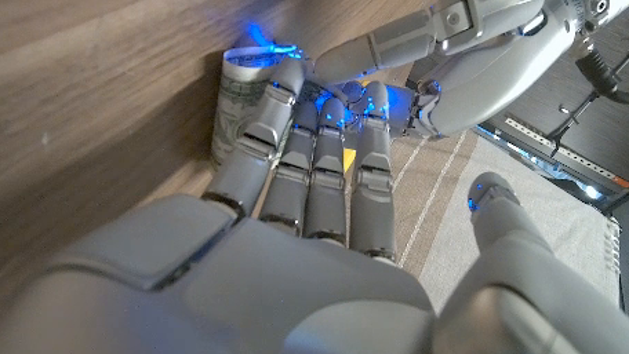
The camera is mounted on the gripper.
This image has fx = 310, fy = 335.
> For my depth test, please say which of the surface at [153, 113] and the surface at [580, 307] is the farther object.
the surface at [153, 113]
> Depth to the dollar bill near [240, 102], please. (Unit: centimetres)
15.7 centimeters
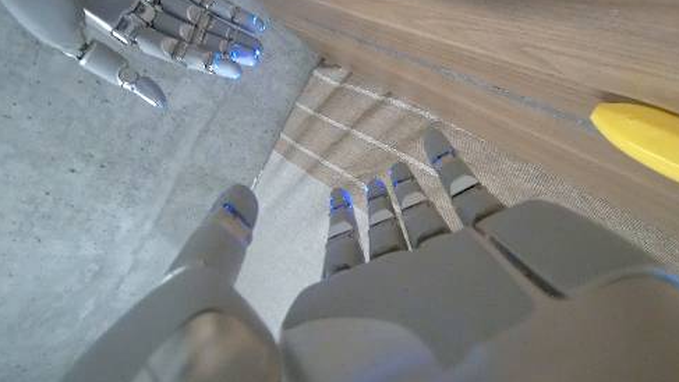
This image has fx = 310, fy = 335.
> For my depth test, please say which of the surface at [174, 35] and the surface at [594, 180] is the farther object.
the surface at [594, 180]
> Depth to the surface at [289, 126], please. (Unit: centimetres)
107.7 centimeters
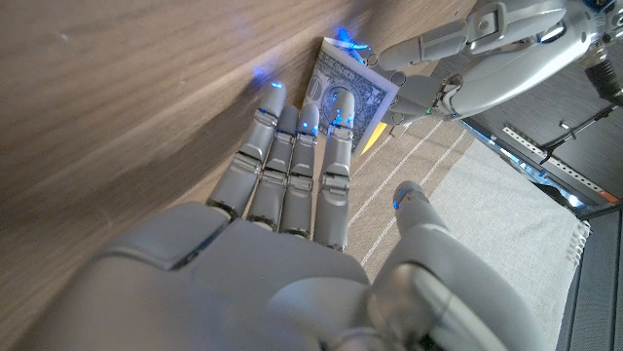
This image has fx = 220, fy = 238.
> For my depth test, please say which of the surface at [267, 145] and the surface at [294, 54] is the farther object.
the surface at [294, 54]
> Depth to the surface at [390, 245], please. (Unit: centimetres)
75.6 centimeters
